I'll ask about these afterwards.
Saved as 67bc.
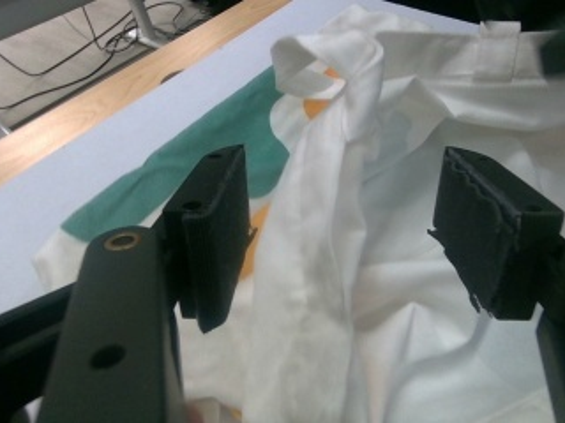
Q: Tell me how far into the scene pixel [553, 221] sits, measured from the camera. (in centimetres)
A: The estimated depth of pixel [553, 221] from the camera is 6.6cm.
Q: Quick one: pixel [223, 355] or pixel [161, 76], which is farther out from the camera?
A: Checking pixel [161, 76] against pixel [223, 355], the farther from the camera turns out to be pixel [161, 76].
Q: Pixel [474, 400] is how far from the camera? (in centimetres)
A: Pixel [474, 400] lies at roughly 17.4cm from the camera.
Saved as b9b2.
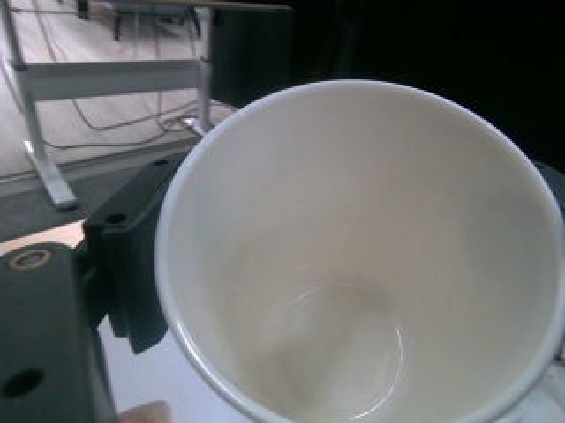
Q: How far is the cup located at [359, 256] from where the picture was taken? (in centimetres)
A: Looking through the camera, the cup located at [359, 256] is about 13.0cm away.
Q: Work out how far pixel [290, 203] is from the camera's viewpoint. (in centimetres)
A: The distance from the camera to pixel [290, 203] is 11.5cm.
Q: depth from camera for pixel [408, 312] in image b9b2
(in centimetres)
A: The camera depth at pixel [408, 312] in image b9b2 is 11.9cm.
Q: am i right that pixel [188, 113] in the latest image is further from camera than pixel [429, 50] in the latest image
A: Yes.
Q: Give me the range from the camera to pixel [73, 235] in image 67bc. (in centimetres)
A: The range from the camera to pixel [73, 235] in image 67bc is 22.8cm.
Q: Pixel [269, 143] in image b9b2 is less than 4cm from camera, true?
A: No.
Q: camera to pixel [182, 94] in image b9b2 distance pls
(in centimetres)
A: The camera depth at pixel [182, 94] in image b9b2 is 250.3cm.
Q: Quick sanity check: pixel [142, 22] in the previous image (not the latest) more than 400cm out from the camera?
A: No.
